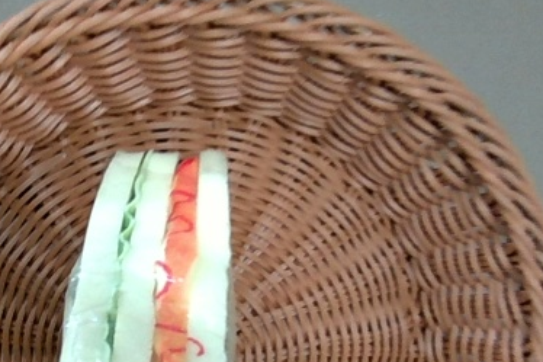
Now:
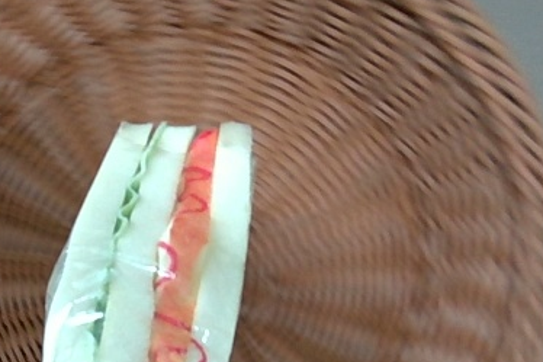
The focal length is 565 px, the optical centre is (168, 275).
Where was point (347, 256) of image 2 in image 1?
[346, 347]
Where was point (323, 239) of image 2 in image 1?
[323, 328]
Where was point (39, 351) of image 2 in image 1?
out of view
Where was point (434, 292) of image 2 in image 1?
out of view
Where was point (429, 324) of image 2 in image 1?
out of view
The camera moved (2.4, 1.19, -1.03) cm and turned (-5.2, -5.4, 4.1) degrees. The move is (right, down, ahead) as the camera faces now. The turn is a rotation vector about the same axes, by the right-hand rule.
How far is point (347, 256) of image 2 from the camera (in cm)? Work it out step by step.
Same point in image 1: (346, 347)
Lens distortion: small
Corrected for the turn = (346, 347) rotated by (5.2, 5.4, -4.1) degrees = (408, 282)
Parallax in x = 408 - 347 = 61 px
Pixels from centre = 408 - 168 = 240 px
Depth = (focal length × move right - pixels from centre × move ahead) / parallax = (565 × 2.4 - 240 × (-1.03)) / 61 = (1356 - (-247.2)) / 61 = 1603.2 / 61 = 26.3 cm
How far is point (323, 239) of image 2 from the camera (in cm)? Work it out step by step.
Same point in image 1: (323, 328)
Lens distortion: small
Corrected for the turn = (323, 328) rotated by (5.2, 5.4, -4.1) degrees = (383, 264)
Parallax in x = 383 - 323 = 60 px
Pixels from centre = 383 - 168 = 215 px
Depth = (focal length × move right - pixels from centre × move ahead) / parallax = (565 × 2.4 - 215 × (-1.03)) / 60 = (1356 - (-221.45)) / 60 = 1577.45 / 60 = 26.3 cm
